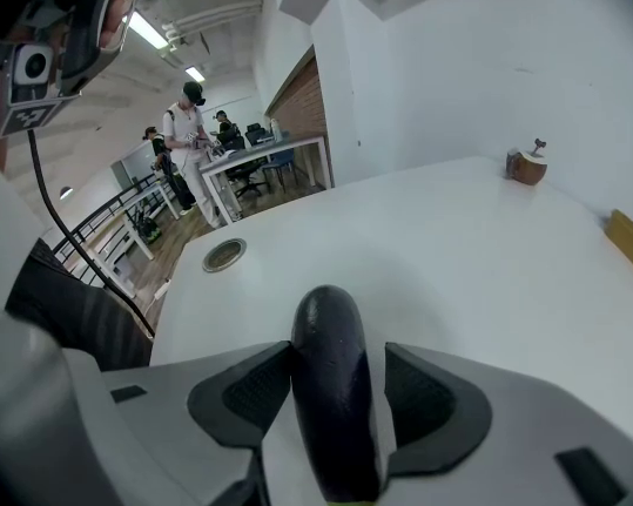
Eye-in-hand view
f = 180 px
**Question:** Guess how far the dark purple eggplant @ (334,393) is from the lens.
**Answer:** About 0.08 m from the camera.

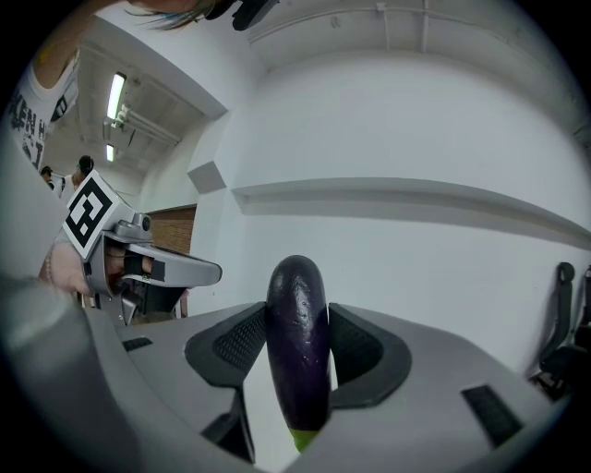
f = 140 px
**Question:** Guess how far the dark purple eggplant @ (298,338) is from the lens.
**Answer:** About 0.08 m from the camera.

